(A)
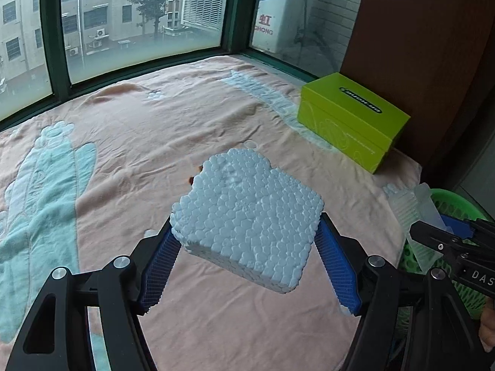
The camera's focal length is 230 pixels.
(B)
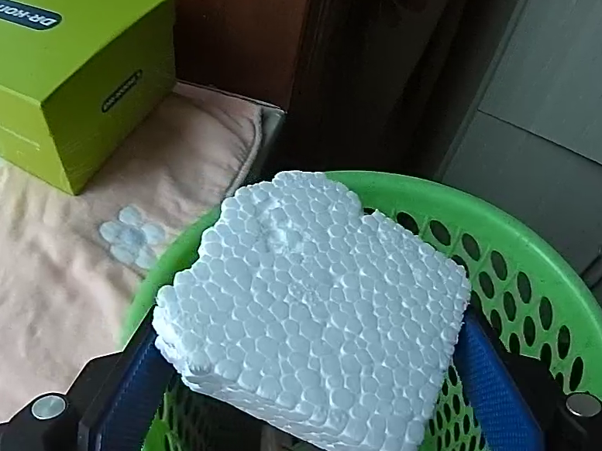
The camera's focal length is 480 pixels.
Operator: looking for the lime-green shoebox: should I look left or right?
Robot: Left
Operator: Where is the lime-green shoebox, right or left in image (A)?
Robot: Right
